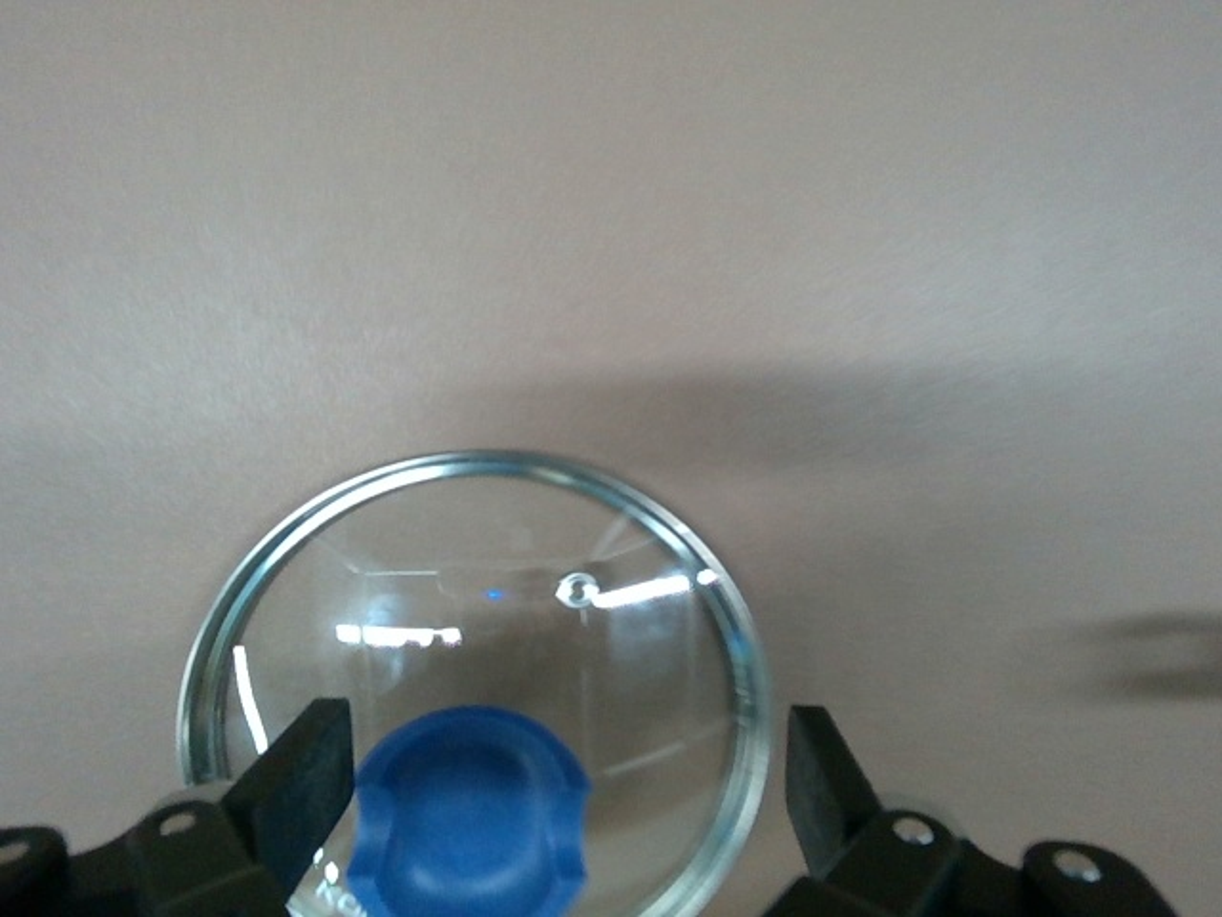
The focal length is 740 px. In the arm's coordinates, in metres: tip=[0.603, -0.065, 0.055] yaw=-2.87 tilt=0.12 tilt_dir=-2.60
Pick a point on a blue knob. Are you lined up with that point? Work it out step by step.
Blue knob: pixel (468, 812)
Spot straight below the gripper: (561, 660)
Gap right in the picture ≈ -0.024 m
Gap up in the picture ≈ -0.019 m
Picture right, in the arm's axes = (cos(yaw), sin(yaw)) = (cos(-2.87), sin(-2.87)) = (-0.963, -0.268)
Picture up, in the arm's axes = (-sin(yaw), cos(yaw)) = (0.268, -0.963)
Move = gap right × picture right + gap up × picture up = -0.024 × (-0.963, -0.268) + (-0.019) × (0.268, -0.963) = (0.018, 0.025) m
New position = tip + move = (0.603, -0.065) + (0.018, 0.025) = (0.621, -0.040) m
Length of the move = √(0.018² + 0.025²) = 0.031 m
Lined up (within 0.02 m)? 0.031 ≥ 0.02, so no
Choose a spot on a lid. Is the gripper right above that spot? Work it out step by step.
Lid: pixel (480, 648)
Spot straight below the gripper: (561, 660)
Gap right in the picture ≈ -0.024 m
Gap up in the picture ≈ 0.006 m
Picture right, in the arm's axes = (cos(yaw), sin(yaw)) = (cos(-2.87), sin(-2.87)) = (-0.963, -0.268)
Picture up, in the arm's axes = (-sin(yaw), cos(yaw)) = (0.268, -0.963)
Move = gap right × picture right + gap up × picture up = -0.024 × (-0.963, -0.268) + 0.006 × (0.268, -0.963) = (0.025, 0.001) m
New position = tip + move = (0.603, -0.065) + (0.025, 0.001) = (0.628, -0.064) m
Length of the move = √(0.025² + 0.001²) = 0.025 m
Lined up (within 0.02 m)? 0.025 ≥ 0.02, so no
